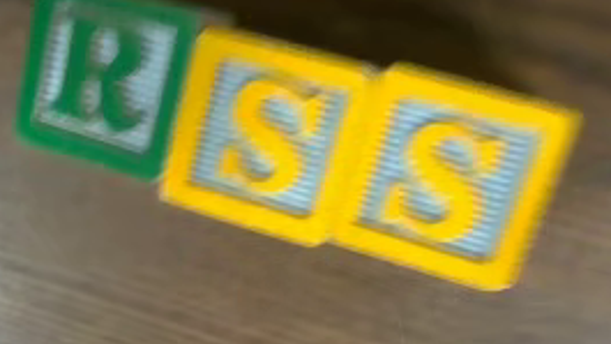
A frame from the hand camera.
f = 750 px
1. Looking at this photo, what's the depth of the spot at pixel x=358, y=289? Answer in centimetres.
16.4
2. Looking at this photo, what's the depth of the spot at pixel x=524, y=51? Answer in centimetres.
15.2
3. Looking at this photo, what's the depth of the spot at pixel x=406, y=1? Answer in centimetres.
15.3
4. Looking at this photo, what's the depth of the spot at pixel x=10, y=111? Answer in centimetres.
16.6
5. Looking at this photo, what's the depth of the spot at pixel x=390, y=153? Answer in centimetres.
12.8
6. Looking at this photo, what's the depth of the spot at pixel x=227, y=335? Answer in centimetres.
16.9
